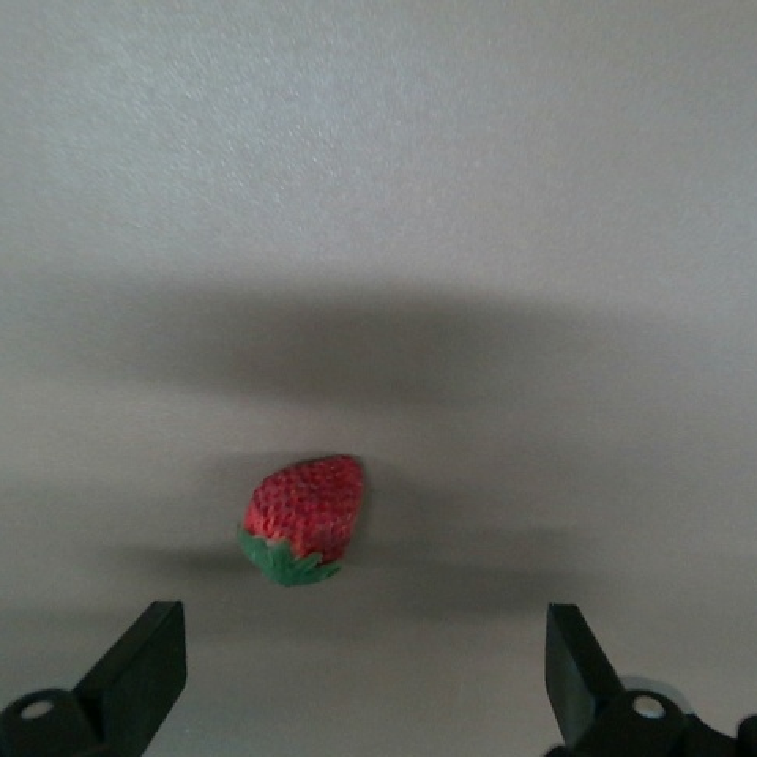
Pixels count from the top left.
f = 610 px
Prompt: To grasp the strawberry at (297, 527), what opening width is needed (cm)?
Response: 3.0 centimetres.

